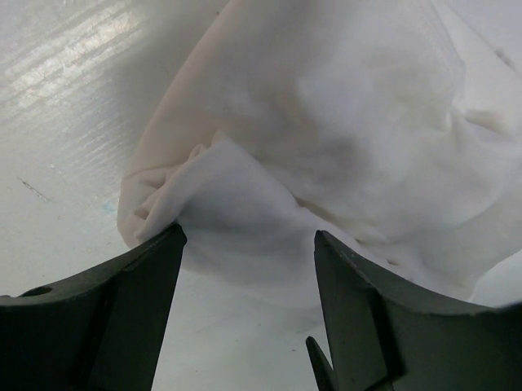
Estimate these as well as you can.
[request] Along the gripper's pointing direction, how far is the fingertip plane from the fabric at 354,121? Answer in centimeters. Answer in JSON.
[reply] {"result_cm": 5.0}
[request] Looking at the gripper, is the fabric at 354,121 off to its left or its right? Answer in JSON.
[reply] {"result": "right"}
